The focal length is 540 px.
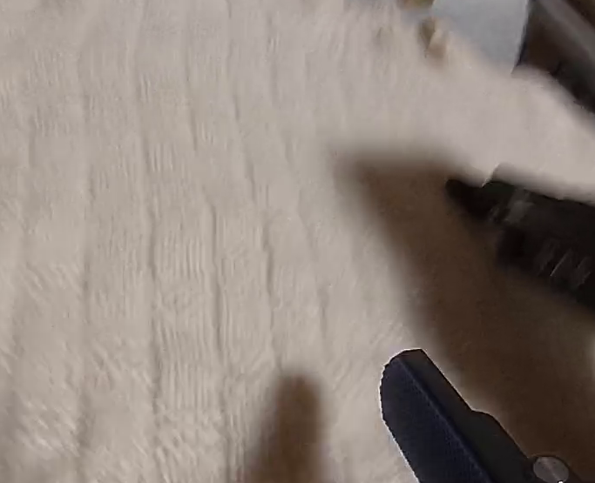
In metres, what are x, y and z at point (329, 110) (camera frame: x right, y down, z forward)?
(0.015, -0.054, 0.223)

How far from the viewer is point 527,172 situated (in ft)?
0.88

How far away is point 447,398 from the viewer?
100 millimetres

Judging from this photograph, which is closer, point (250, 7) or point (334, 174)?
point (334, 174)

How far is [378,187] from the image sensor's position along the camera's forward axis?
0.20 metres

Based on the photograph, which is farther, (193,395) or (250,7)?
(250,7)

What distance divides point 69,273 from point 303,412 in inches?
2.74

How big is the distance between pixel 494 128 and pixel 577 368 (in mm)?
144

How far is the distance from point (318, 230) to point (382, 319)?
36 mm

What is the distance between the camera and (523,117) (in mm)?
315

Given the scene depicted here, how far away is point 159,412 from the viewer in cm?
11.7

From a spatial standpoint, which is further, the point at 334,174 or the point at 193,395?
the point at 334,174

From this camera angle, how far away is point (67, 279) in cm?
12.6

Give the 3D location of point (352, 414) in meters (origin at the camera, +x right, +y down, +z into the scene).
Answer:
(0.016, 0.046, 0.139)

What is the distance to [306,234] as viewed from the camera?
172mm

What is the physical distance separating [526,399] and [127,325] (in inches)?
5.30

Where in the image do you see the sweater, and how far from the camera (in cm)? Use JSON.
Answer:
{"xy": [123, 144], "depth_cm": 16.2}

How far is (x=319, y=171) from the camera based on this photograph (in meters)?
0.20
